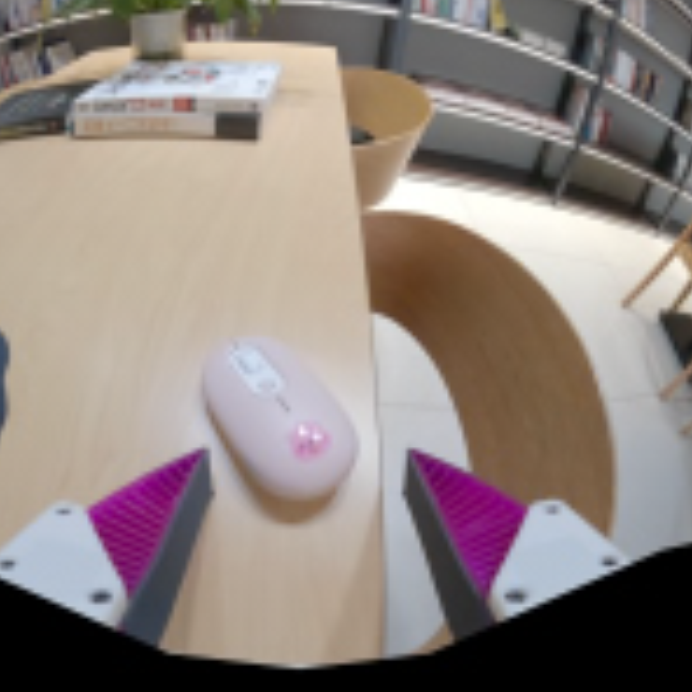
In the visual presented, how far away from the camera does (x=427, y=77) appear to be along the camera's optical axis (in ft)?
5.924

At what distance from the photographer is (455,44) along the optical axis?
1672mm

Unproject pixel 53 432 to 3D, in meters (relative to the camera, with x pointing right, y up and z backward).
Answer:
(-0.169, -0.057, -0.192)

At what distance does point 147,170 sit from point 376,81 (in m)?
0.698

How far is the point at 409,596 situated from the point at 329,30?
2266 mm

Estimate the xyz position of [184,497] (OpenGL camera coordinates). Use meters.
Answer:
(-0.051, -0.051, -0.121)

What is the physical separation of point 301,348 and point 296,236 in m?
0.117

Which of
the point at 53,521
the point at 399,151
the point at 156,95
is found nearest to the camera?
the point at 53,521

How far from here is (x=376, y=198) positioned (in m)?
0.688

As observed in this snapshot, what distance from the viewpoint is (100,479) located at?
7.29 inches

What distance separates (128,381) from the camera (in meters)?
0.225

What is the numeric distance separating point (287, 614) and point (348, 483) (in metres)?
0.080

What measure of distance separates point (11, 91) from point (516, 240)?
206.5 cm

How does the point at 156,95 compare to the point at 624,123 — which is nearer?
the point at 156,95

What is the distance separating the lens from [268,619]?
16.2cm

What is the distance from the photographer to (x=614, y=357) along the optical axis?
1434 millimetres

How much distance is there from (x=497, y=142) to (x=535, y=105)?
0.358 meters

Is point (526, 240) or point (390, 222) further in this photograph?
point (526, 240)

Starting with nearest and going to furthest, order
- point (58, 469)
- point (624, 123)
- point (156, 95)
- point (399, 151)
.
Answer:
1. point (58, 469)
2. point (156, 95)
3. point (399, 151)
4. point (624, 123)

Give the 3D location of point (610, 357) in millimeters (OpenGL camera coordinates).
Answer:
(1097, -83, -1427)

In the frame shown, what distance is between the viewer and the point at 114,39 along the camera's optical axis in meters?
1.471

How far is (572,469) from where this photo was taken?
0.921 ft

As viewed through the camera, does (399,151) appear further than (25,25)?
No
